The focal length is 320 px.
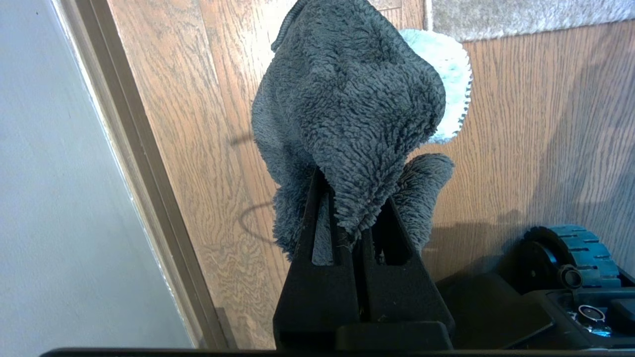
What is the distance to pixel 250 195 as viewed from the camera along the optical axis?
52.5cm

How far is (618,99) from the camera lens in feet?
1.466

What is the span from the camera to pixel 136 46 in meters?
0.433

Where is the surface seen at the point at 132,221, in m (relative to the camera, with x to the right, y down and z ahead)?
(-0.253, 0.051, 0.444)

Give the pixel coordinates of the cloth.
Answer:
[347, 109]

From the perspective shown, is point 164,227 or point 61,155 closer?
point 61,155

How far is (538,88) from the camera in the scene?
444 millimetres

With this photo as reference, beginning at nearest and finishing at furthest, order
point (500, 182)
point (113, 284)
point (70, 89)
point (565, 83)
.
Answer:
point (70, 89) → point (113, 284) → point (565, 83) → point (500, 182)

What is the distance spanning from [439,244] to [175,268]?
438 millimetres

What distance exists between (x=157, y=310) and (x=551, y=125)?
2.100 ft

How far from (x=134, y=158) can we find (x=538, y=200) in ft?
2.000

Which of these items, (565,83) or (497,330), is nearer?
(497,330)

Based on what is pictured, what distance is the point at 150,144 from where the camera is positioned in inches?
18.72

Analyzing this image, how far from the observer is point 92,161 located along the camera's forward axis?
38.1 centimetres

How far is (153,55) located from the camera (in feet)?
1.436

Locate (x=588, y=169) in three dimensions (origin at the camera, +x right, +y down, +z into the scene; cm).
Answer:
(41.5, -2.3, 49.0)

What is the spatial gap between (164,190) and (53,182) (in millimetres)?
178

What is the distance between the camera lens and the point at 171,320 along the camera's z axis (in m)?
0.514
